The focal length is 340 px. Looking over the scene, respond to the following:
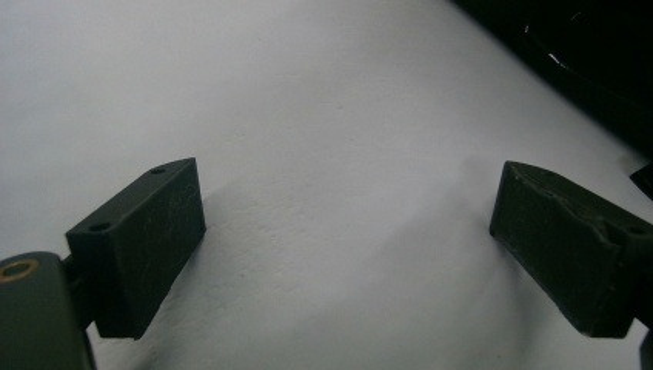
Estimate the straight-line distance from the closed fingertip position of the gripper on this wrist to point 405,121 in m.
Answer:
0.03

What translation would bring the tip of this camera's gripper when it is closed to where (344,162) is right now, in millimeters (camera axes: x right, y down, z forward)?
(1, -3, 2)

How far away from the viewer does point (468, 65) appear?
0.13 metres

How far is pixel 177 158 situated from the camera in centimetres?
10.8

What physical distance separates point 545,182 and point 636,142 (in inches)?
2.84

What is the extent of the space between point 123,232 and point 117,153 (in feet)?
0.20

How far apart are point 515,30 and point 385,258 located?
4.40 inches

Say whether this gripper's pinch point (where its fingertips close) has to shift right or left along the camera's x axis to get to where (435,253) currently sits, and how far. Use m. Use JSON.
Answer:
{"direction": "right", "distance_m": 0.027}

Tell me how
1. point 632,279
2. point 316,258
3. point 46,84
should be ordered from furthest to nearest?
point 46,84 > point 316,258 > point 632,279

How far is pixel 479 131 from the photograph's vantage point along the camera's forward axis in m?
0.12

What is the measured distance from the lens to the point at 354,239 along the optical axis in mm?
99

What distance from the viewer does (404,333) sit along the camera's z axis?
8.8 centimetres

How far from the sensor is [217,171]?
0.11 m

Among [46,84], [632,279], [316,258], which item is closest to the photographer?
[632,279]

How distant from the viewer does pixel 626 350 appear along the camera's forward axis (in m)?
0.08

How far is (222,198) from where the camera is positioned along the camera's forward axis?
0.338 feet

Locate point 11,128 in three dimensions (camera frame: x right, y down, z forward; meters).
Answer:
(-0.106, -0.019, 0.111)

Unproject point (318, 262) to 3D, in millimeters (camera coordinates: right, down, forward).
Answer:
(-2, 22, 95)

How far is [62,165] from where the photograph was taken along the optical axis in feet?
0.35

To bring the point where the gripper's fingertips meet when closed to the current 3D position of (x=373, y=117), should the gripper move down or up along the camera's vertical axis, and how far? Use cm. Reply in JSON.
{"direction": "up", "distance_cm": 1.9}

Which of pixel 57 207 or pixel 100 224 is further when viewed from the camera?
pixel 57 207

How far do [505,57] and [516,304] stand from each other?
3.72 inches

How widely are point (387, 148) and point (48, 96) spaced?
120mm

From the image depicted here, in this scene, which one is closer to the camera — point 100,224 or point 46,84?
point 100,224

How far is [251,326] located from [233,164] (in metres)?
0.05

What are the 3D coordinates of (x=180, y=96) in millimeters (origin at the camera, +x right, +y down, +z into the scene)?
(-52, -32, 119)

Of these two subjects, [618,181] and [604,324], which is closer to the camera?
[604,324]
